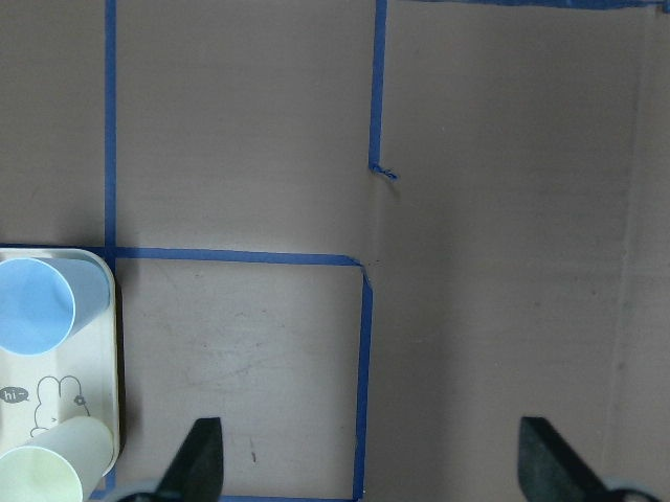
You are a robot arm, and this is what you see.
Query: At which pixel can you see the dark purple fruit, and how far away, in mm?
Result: Not in the image.
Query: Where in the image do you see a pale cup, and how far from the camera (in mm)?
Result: (47, 475), 445 millimetres
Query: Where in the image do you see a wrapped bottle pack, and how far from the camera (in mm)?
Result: No wrapped bottle pack in this image.
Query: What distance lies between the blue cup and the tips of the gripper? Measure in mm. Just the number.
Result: 388
